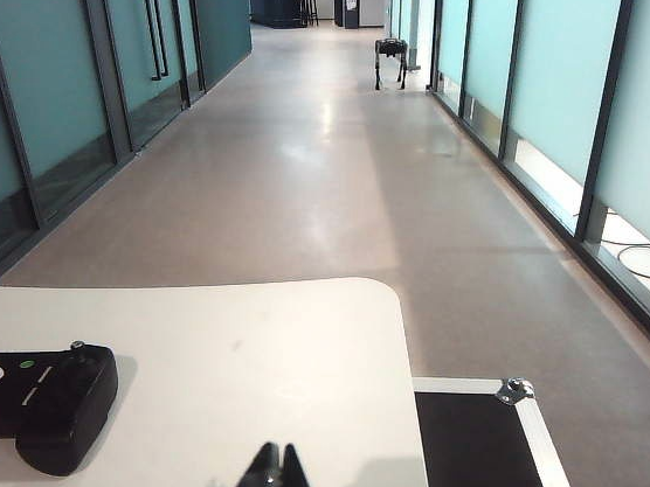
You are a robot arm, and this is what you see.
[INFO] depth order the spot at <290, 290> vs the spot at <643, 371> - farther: the spot at <643, 371>
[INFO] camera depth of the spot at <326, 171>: 2.86 metres
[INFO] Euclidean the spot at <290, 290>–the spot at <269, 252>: 1.48 metres
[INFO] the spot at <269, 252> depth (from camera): 2.05 metres
